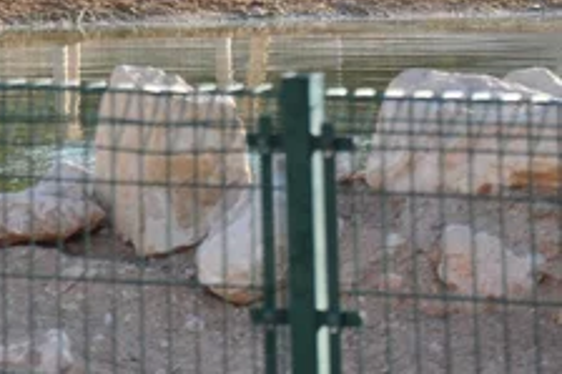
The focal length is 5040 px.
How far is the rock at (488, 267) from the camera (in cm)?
1159.4
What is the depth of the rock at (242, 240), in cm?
1160.2
